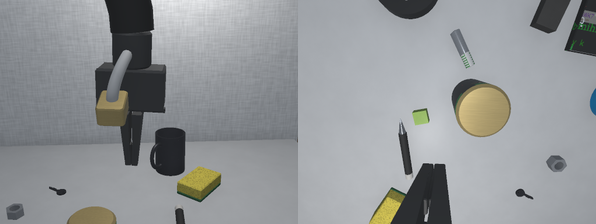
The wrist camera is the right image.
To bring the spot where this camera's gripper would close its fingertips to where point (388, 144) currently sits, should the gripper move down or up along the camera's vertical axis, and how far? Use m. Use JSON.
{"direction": "down", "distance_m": 0.026}

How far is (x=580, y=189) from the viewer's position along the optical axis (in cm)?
36.8

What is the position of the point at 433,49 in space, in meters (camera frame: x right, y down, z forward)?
(-0.025, -0.115, 0.269)

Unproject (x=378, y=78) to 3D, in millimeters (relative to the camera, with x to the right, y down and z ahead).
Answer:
(-132, -65, 281)

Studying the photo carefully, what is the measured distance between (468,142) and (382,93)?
208 mm

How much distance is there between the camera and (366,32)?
10.17 inches

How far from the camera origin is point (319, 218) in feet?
1.232

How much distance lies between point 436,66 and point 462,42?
6.2 centimetres

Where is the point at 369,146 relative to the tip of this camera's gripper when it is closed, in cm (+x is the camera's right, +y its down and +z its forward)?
(-16.1, 3.1, 20.6)

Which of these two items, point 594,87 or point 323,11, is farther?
point 594,87

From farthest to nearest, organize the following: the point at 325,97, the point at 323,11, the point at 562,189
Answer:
the point at 562,189
the point at 325,97
the point at 323,11

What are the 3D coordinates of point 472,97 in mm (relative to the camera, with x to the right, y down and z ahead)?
(32, -18, 184)

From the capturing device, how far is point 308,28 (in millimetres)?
254

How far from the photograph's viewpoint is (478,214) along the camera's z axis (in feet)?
1.257

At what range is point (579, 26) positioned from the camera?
252mm

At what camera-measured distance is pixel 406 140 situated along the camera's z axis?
0.303m

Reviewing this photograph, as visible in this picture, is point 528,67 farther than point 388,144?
No

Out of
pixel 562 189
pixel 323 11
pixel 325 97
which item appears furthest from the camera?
pixel 562 189

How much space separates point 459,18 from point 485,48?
2.70 inches

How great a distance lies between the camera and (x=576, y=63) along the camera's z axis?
0.281m

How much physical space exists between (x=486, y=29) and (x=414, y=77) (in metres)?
0.158

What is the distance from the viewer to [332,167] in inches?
13.15

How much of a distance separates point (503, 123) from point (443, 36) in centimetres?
18.6

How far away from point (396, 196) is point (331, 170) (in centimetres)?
16.4

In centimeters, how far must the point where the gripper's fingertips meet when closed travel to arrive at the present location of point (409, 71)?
21.3

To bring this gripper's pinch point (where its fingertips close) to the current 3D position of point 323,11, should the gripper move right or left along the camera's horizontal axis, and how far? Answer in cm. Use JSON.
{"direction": "left", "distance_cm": 20.1}
